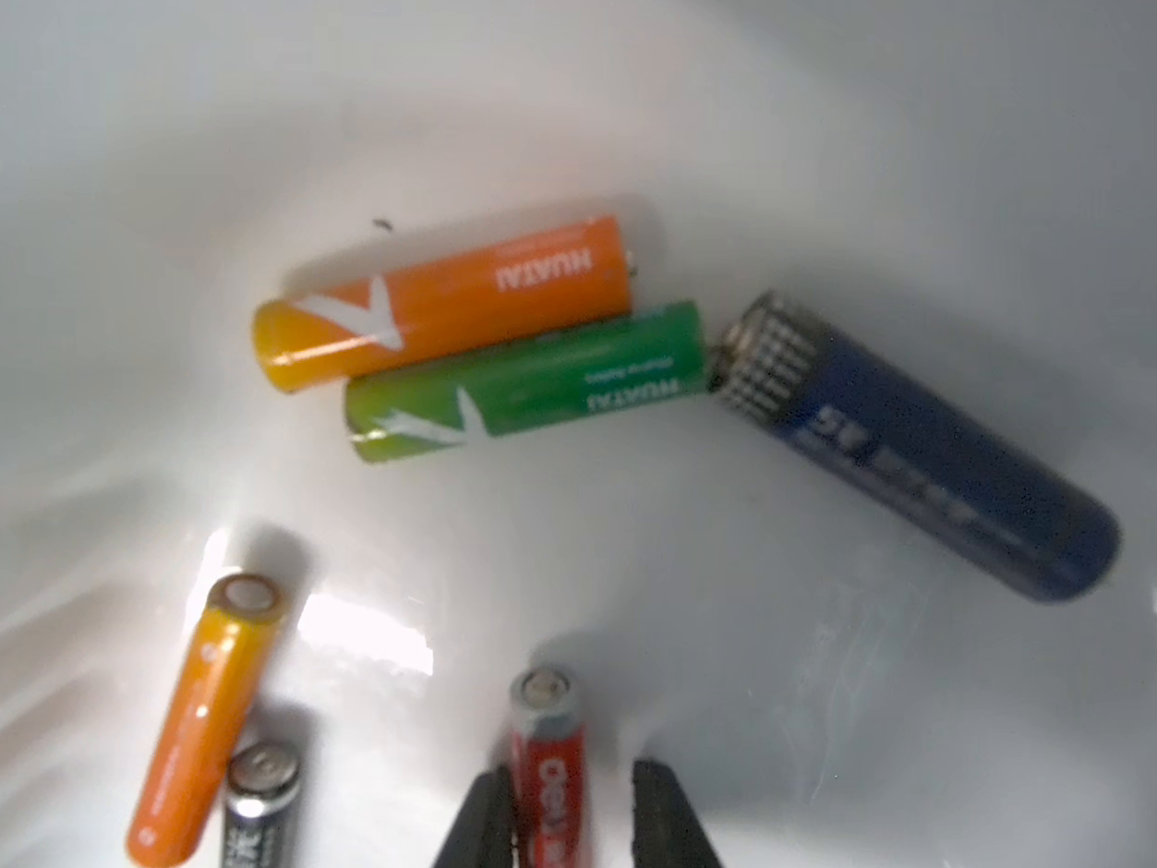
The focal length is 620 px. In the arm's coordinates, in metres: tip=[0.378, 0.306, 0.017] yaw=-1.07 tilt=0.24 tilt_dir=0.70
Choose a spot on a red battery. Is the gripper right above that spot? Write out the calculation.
Red battery: at (551, 728)
Where the gripper would land: (555, 786)
Error right in the image ~ 0.000 m
Error up in the image ~ 0.016 m
Image right, in the arm's axes = (cos(yaw), sin(yaw)) = (cos(-1.07), sin(-1.07)) = (0.480, -0.877)
Image up, in the arm's axes = (-sin(yaw), cos(yaw)) = (0.877, 0.480)
Move = error right * image right + error up * image up = 0.000 * (0.480, -0.877) + 0.016 * (0.877, 0.480) = (0.014, 0.008) m
Goal = tip + move = (0.378, 0.306) + (0.014, 0.008) = (0.392, 0.314) m
Distance to move = sqrt(0.014**2 + 0.008**2) = 0.016 m
Lined up (within 0.02 m)? 0.016 < 0.02, so yes
